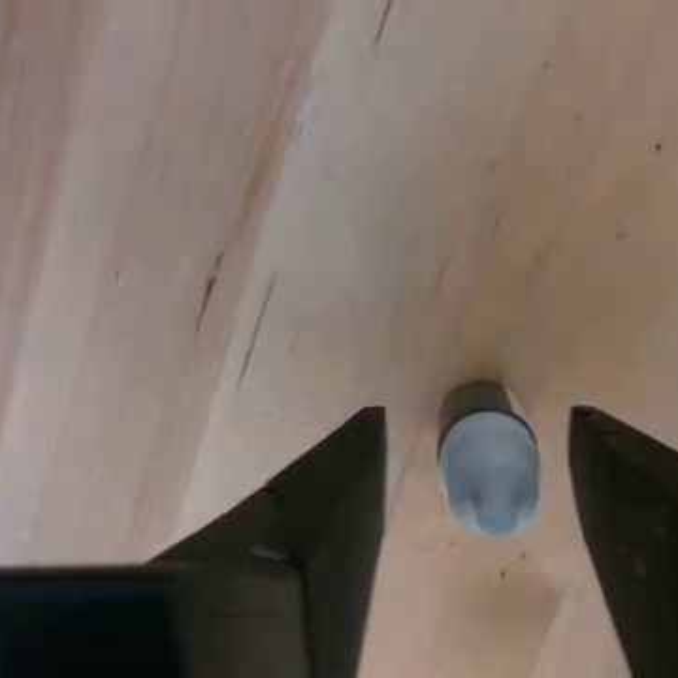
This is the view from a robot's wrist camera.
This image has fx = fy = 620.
Need depth of the pale grey cap at pixel (x=488, y=462) from the camera. I need it in millimeters.
Answer: 98
